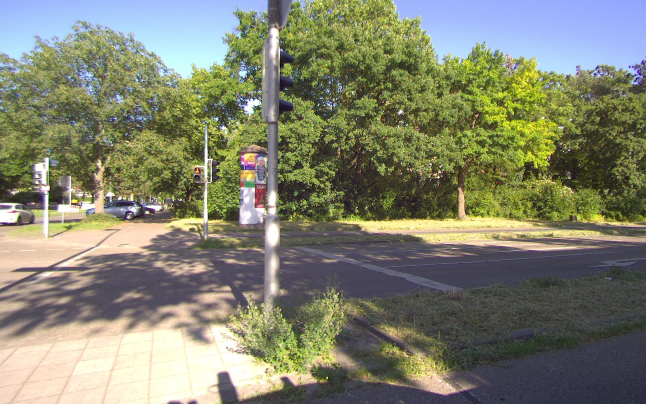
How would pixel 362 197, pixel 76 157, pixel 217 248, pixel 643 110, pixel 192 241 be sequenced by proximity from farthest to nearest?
pixel 643 110 > pixel 362 197 > pixel 76 157 > pixel 192 241 > pixel 217 248

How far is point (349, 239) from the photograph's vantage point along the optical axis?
52.1ft

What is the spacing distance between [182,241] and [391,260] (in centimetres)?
849

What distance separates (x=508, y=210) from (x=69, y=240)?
35.6 metres

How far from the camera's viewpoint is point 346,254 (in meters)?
11.2

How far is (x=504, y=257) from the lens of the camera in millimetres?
10379

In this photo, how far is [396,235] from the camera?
55.7ft

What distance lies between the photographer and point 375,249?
40.4 ft

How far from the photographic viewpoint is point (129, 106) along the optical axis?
2219cm

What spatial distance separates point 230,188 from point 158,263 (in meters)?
17.8

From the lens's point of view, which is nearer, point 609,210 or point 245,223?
point 245,223

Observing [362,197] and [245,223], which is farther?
[362,197]

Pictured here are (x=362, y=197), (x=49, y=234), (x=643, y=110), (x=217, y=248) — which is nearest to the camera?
(x=217, y=248)

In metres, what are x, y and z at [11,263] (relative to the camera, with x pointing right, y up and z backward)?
(-7.42, -1.40, -8.65)

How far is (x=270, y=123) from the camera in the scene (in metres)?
3.89

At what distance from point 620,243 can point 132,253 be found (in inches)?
698

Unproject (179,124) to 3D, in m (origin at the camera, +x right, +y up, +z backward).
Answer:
(-9.86, 5.09, -25.07)

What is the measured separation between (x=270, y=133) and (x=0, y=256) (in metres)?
10.3

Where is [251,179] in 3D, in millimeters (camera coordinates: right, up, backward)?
(-3687, 1128, -18885)

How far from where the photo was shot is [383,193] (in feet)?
105

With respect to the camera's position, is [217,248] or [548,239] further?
[548,239]

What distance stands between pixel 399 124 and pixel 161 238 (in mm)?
14415

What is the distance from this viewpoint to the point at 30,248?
11817mm
